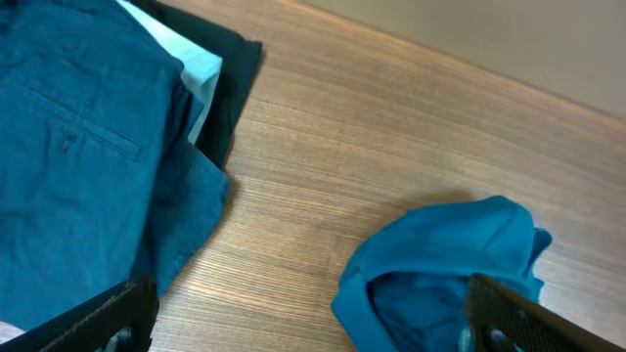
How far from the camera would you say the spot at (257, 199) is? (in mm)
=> ~362 millimetres
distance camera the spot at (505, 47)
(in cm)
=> ~40.4 centimetres
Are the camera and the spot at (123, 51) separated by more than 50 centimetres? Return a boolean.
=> false
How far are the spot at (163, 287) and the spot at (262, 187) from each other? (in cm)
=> ~14.2 centimetres
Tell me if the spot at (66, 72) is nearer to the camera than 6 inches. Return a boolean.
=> false
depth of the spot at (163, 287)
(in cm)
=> ~30.4 centimetres
